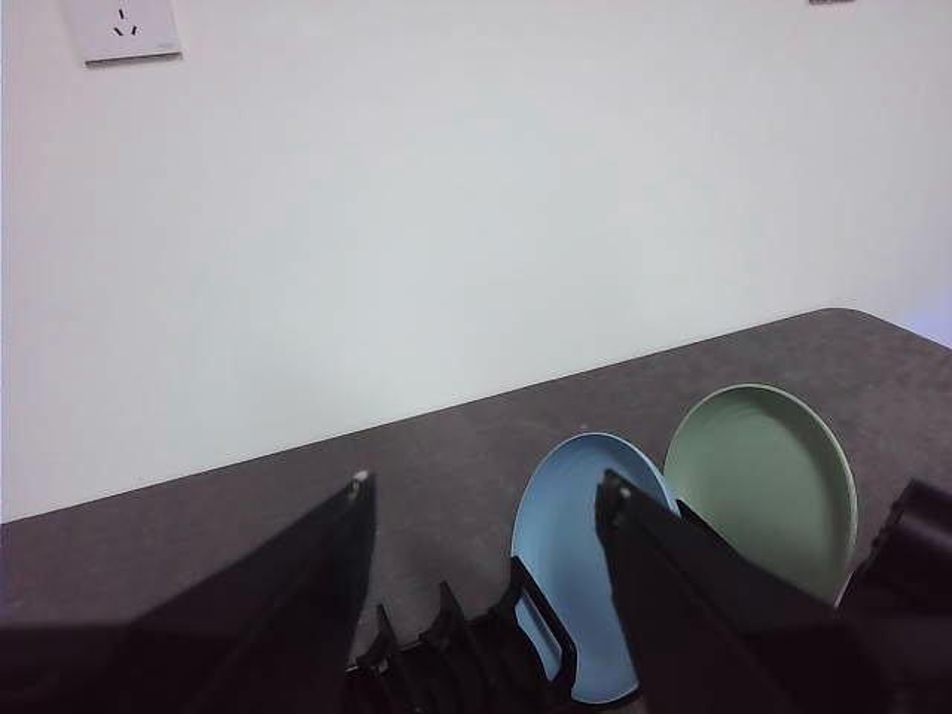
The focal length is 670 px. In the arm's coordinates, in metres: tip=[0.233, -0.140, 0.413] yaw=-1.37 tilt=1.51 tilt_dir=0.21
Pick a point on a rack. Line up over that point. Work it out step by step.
Rack: at (478, 655)
Spot straight below the gripper: below the image
Error right in the image ≈ -0.021 m
Error up in the image ≈ 0.259 m
Image right, in the arm's axes = (cos(yaw), sin(yaw)) = (cos(-1.37), sin(-1.37)) = (0.199, -0.980)
Image up, in the arm's axes = (-sin(yaw), cos(yaw)) = (0.980, 0.199)
Move = error right * image right + error up * image up = -0.021 * (0.199, -0.980) + 0.259 * (0.980, 0.199) = (0.250, 0.072) m
Target = tip + move = (0.233, -0.140) + (0.250, 0.072) = (0.483, -0.068) m
Length of the move = sqrt(0.250^2 + 0.072^2) = 0.260 m
Lined up before moving (within 0.02 m)? 0.260 >= 0.02, so no
